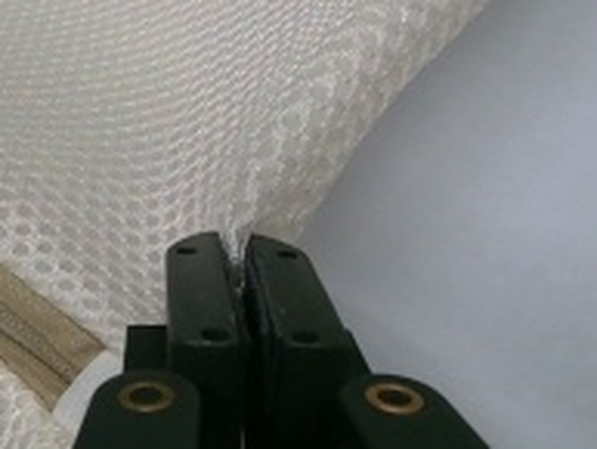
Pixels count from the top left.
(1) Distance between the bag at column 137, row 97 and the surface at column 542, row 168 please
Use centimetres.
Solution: Roughly 9.1 cm.
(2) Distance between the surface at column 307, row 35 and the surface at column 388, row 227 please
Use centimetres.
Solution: Roughly 4.9 cm.
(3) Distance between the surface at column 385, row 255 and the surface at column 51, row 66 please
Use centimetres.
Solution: Roughly 9.1 cm.
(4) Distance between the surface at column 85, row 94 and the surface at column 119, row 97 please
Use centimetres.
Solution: Roughly 0.8 cm.
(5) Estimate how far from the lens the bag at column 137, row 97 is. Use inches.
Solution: Roughly 6.2 in.
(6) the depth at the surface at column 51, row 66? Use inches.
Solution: Roughly 6.3 in.
